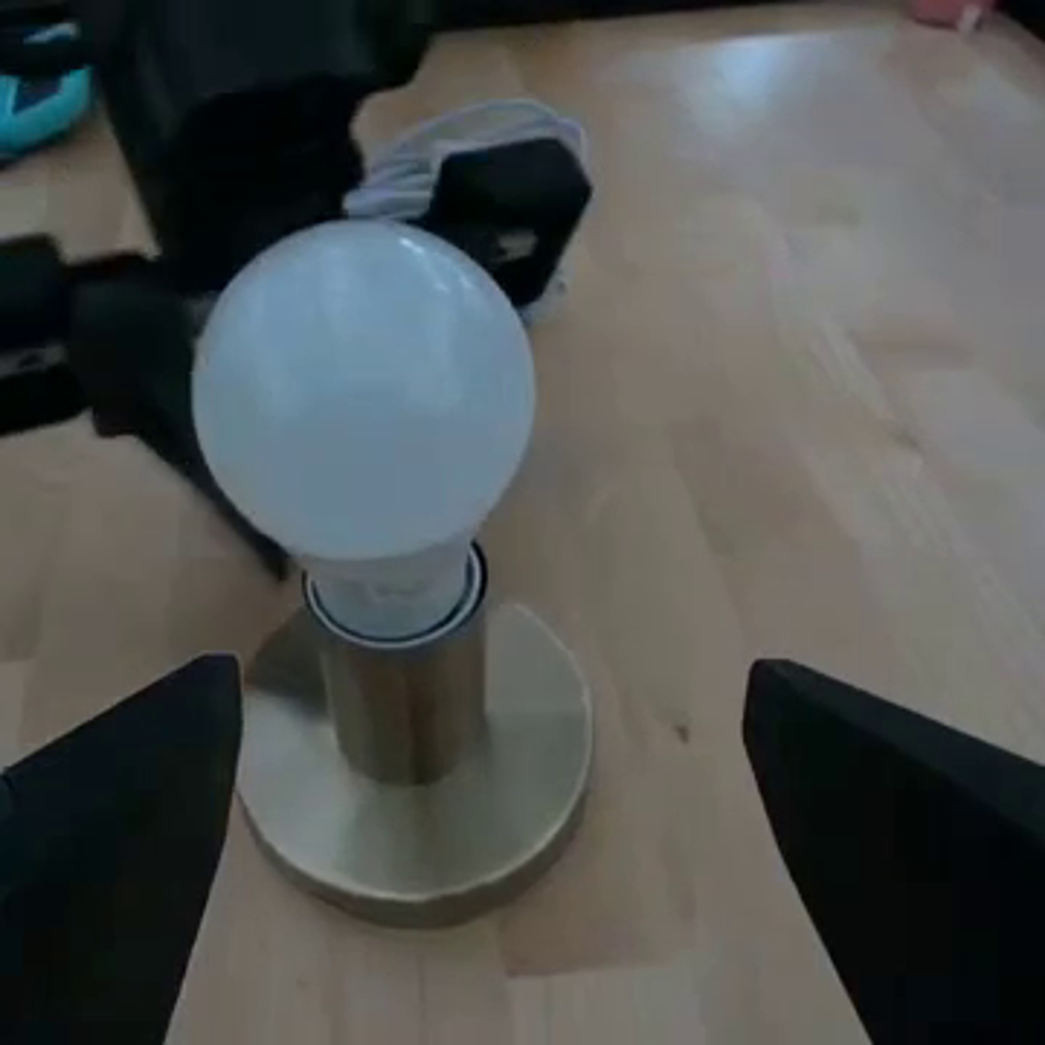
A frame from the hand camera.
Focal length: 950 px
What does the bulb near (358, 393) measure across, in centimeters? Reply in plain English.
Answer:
To fit around the bulb near (358, 393), the fingers should spread 5.4 cm.
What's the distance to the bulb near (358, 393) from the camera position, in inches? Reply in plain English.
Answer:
From where the picture was taken, the bulb near (358, 393) is about 5.6 in away.
